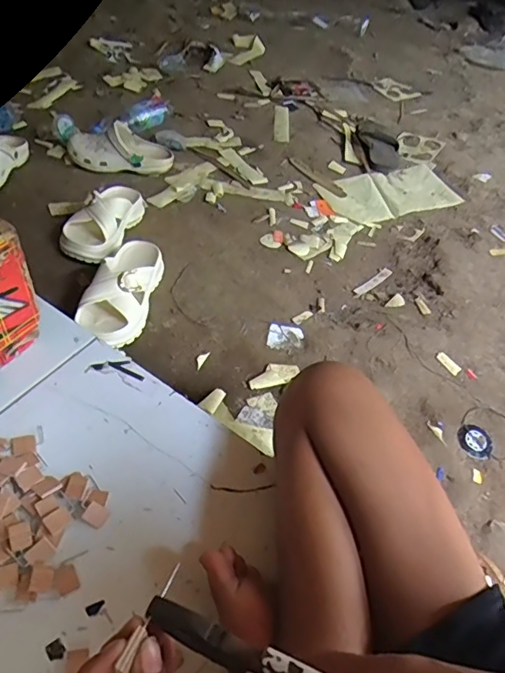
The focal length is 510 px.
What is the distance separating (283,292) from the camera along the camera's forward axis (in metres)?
1.007

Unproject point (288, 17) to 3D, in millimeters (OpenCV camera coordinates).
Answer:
(136, -1215, 1951)

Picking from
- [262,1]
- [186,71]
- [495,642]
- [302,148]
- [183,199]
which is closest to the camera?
[495,642]

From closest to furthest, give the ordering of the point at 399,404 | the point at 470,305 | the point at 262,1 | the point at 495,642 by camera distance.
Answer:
the point at 495,642, the point at 399,404, the point at 470,305, the point at 262,1

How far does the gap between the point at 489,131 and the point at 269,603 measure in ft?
5.000

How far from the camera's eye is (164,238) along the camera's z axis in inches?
41.96

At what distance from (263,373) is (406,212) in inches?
25.05

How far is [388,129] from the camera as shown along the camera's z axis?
147.1cm

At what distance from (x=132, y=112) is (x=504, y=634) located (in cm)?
133.0

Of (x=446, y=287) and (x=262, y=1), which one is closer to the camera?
(x=446, y=287)

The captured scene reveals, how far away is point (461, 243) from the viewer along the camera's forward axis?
1.107m

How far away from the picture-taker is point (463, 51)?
2081 millimetres

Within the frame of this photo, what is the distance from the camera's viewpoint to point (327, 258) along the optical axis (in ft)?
3.626

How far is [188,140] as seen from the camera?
1346 millimetres

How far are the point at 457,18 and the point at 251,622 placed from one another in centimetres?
261.2

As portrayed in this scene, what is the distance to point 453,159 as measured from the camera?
1406mm

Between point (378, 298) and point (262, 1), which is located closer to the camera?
point (378, 298)

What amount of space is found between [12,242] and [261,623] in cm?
45.3

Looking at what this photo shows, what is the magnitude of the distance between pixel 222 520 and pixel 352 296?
604mm

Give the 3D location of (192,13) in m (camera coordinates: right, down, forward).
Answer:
(-0.229, -1.226, 1.945)

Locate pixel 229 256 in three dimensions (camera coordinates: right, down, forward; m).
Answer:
(-0.047, -0.166, 1.057)

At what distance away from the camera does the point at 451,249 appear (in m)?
1.087

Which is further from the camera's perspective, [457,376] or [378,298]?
[378,298]
